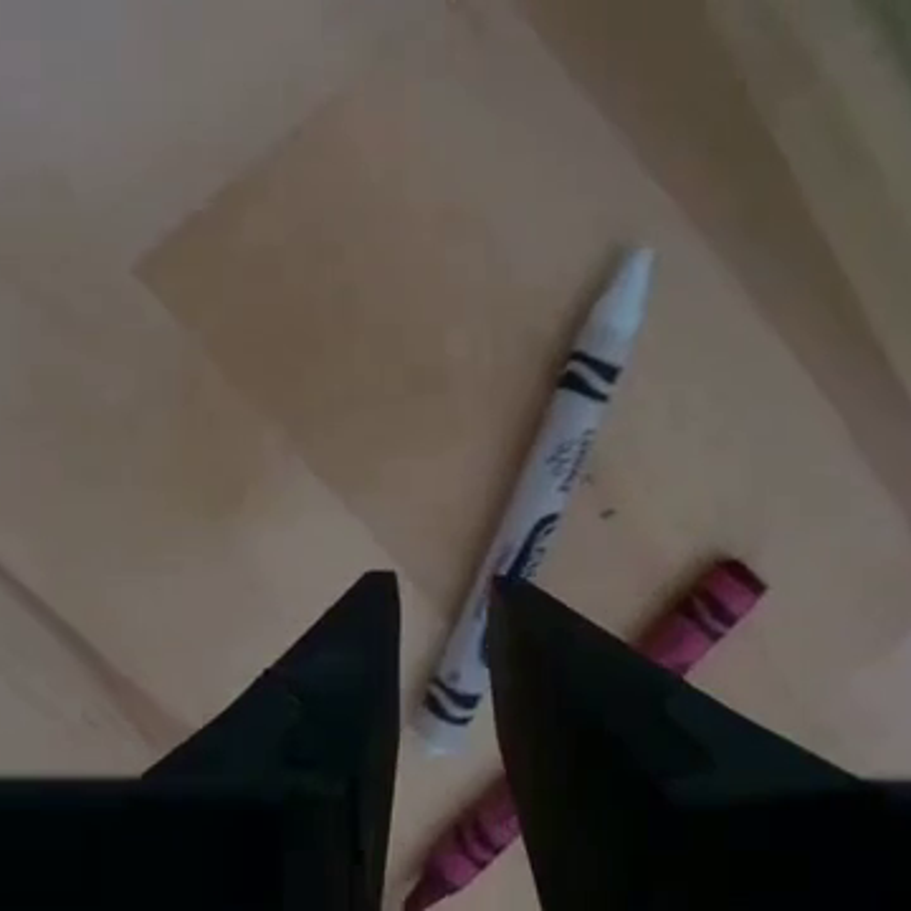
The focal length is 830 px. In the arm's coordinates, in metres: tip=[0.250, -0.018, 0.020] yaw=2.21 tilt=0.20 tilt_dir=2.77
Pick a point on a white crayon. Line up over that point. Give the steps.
White crayon: at (542, 497)
Spot straight below the gripper: (403, 525)
Gap right in the image ≈ 0.023 m
Gap up in the image ≈ 0.005 m
Image right, in the arm's axes = (cos(yaw), sin(yaw)) = (cos(2.21), sin(2.21)) = (-0.597, 0.803)
Image up, in the arm's axes = (-sin(yaw), cos(yaw)) = (-0.803, -0.597)
Move = gap right × image right + gap up × image up = 0.023 × (-0.597, 0.803) + 0.005 × (-0.803, -0.597) = (-0.018, 0.015) m
New position = tip + move = (0.250, -0.018) + (-0.018, 0.015) = (0.232, -0.003) m
Distance to move = √((-0.018)² + 0.015²) = 0.023 m
Lined up before moving (within 0.02 m)? 0.023 ≥ 0.02, so no
